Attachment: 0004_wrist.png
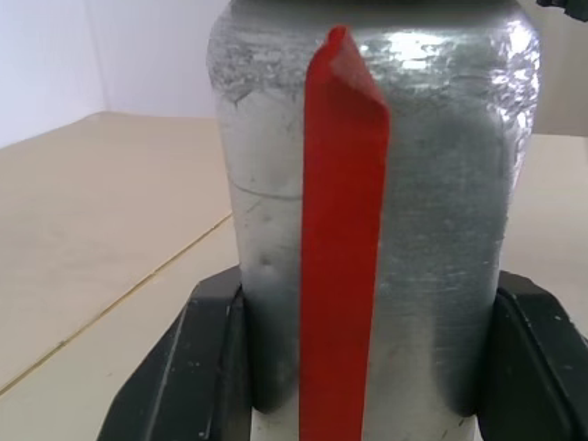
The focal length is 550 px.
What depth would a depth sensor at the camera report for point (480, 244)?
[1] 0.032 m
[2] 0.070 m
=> 2
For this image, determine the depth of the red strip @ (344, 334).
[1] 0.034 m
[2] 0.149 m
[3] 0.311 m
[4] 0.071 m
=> 4
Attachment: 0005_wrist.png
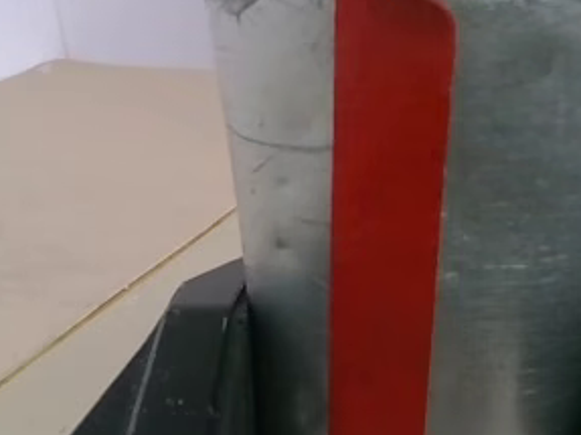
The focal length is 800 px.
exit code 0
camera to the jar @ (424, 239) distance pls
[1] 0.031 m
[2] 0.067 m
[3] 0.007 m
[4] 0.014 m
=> 2
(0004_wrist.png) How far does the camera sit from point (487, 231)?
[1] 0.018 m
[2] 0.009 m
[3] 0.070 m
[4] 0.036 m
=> 3
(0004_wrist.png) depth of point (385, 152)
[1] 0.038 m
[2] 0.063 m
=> 2
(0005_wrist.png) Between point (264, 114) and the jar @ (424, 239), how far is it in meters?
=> 0.018 m
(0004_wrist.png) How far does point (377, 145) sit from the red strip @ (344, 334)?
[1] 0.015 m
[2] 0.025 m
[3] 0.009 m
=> 2
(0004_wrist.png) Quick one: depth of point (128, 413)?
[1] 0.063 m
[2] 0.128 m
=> 1
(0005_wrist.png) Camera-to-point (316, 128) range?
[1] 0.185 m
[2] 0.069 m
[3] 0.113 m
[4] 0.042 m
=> 2
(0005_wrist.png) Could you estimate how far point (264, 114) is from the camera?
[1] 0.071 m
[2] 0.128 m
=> 1
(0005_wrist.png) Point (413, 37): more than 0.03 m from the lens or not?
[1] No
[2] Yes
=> 2
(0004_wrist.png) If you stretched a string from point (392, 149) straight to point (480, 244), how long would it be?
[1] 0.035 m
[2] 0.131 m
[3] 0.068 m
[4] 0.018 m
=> 4
